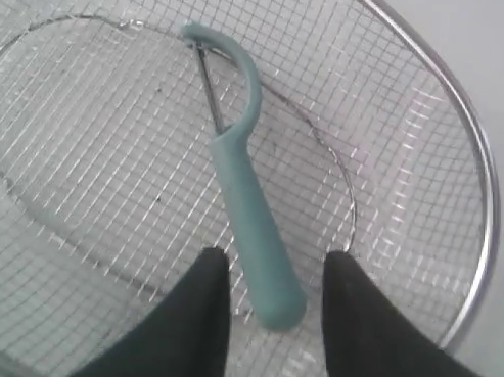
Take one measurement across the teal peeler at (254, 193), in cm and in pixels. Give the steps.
Real size ≈ 16.2 cm
Edges: (214, 30), (288, 329)
Size in pixels = √((288 − 214)² + (329 − 30)²) = 308 px
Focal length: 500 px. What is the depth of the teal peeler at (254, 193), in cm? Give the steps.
Depth = focal length × real size / size in pixels = 500 × 16.2 / 308 = 26.3 cm
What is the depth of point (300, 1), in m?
0.255
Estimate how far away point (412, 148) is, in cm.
24.7
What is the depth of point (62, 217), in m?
0.258
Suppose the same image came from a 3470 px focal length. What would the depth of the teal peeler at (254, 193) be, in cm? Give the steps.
Depth = focal length × real size / size in pixels = 3470 × 16.2 / 308 = 182.5 cm
